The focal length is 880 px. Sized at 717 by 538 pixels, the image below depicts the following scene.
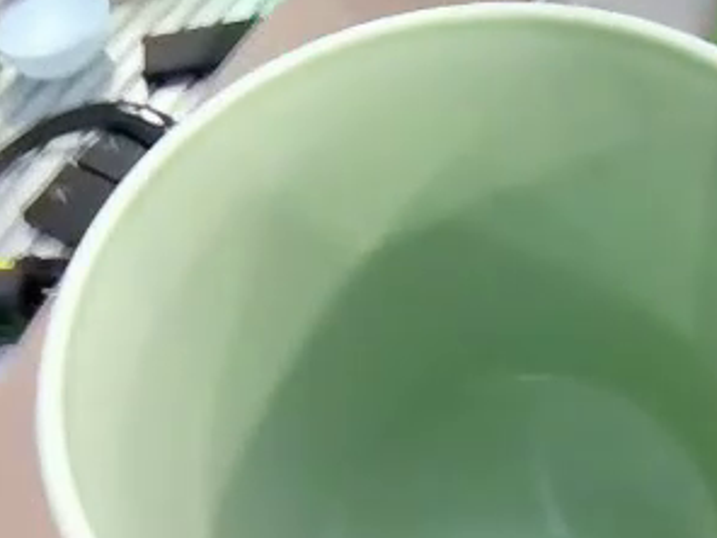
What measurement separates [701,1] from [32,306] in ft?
1.570

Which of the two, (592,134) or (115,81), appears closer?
(592,134)

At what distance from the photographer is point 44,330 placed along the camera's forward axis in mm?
429

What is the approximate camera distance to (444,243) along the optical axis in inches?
5.29

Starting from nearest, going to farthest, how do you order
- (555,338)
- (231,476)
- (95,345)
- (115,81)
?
(95,345) < (231,476) < (555,338) < (115,81)

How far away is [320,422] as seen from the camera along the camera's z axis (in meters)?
0.141

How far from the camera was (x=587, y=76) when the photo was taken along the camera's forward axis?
110 millimetres

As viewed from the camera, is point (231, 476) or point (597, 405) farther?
point (597, 405)

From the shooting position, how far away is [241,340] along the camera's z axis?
12.4cm

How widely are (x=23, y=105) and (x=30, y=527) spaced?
0.512m

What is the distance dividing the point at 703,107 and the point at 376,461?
0.278 ft

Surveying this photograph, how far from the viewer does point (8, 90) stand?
0.786 m

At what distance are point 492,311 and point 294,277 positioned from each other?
0.116 feet

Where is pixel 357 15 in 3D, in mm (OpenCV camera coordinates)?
(-4, -171, 582)

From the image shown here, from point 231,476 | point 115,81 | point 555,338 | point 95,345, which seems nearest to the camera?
point 95,345

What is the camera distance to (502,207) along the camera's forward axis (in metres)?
0.129

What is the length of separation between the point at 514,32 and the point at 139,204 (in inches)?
2.06

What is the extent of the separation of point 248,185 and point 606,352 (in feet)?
0.217

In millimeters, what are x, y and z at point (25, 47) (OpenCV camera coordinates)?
(-309, -199, 750)

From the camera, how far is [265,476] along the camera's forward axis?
131 mm

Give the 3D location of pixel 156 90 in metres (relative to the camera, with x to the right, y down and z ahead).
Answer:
(-0.185, -0.159, 0.772)

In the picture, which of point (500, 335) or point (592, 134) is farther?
point (500, 335)

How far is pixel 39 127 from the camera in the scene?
28.96 inches
